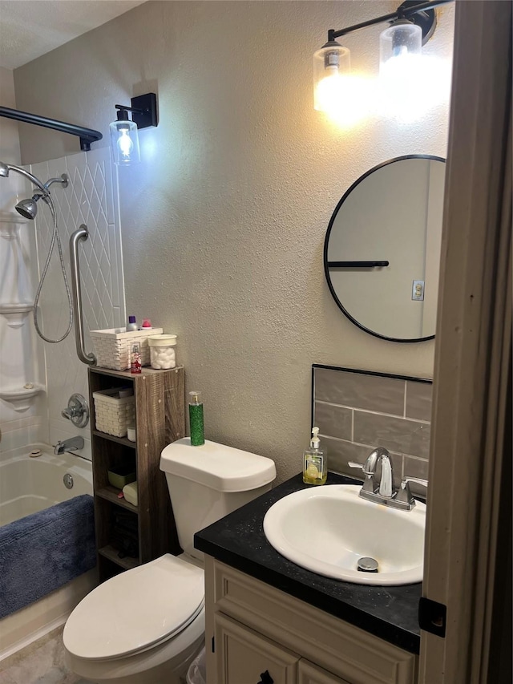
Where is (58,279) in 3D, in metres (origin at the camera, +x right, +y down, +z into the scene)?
(-1.02, -0.32, 2.58)

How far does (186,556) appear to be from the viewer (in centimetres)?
181

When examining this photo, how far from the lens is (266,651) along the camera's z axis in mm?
1166

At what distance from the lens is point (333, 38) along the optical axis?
1.37 metres

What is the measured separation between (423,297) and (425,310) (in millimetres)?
37

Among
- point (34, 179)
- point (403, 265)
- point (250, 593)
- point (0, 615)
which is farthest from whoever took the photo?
point (34, 179)

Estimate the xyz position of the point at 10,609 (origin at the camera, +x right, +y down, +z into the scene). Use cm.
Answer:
(-93, 102, 189)

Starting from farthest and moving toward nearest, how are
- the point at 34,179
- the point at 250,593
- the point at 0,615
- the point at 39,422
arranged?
1. the point at 39,422
2. the point at 34,179
3. the point at 0,615
4. the point at 250,593

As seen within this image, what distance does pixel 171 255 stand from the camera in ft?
6.66

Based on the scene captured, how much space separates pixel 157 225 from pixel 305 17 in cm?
93

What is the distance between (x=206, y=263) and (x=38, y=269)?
1252 mm

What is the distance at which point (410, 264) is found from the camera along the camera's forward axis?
4.62 ft

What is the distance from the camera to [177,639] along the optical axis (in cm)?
148

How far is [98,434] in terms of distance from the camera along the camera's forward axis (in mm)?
2047

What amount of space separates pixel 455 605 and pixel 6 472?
2514 millimetres

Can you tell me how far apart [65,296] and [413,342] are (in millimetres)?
1831

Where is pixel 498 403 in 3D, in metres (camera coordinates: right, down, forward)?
(0.31, 0.08, 0.63)

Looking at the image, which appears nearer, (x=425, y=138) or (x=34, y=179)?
(x=425, y=138)

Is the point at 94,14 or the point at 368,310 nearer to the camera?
the point at 368,310

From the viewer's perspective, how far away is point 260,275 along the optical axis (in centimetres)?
175

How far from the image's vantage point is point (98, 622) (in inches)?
59.0

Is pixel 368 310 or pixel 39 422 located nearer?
pixel 368 310

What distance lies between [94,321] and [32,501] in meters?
1.06
